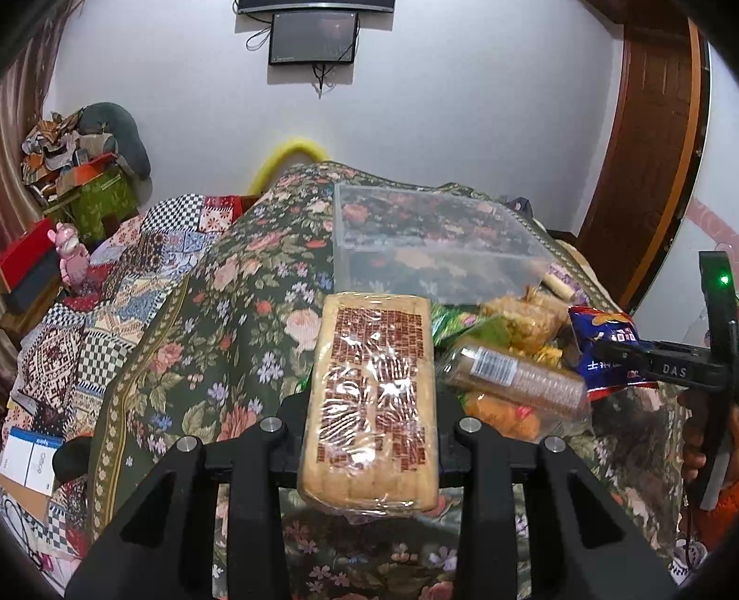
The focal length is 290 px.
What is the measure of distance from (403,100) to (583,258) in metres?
1.205

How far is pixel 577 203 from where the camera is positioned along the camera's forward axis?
1774 mm

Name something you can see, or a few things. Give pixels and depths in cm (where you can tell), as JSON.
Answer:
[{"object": "round-cracker sleeve", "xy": [512, 374], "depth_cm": 18.0}, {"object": "wooden door", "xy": [653, 158]}, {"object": "floral cloth", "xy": [221, 299], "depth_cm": 33.3}, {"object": "clear plastic bin", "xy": [427, 243]}, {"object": "pink toy", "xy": [72, 256]}]

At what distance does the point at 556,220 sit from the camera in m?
1.869

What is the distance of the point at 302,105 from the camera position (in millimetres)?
1145

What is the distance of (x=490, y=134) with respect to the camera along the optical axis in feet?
4.506

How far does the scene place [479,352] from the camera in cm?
19.4

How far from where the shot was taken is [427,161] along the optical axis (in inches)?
57.21

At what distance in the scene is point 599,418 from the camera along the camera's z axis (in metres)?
0.199

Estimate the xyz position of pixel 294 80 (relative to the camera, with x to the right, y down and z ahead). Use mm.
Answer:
(-366, -1047, 1049)

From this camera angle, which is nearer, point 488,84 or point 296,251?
point 296,251

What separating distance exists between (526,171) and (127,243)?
2.144m

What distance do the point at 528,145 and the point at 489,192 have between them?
1.406 ft

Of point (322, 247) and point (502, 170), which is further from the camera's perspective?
point (502, 170)

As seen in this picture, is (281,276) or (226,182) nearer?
(281,276)

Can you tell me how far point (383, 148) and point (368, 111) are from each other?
22.4 centimetres

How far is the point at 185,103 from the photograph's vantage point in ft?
3.168

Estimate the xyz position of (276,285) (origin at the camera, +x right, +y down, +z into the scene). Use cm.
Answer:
(-10.2, -1.6, 30.3)
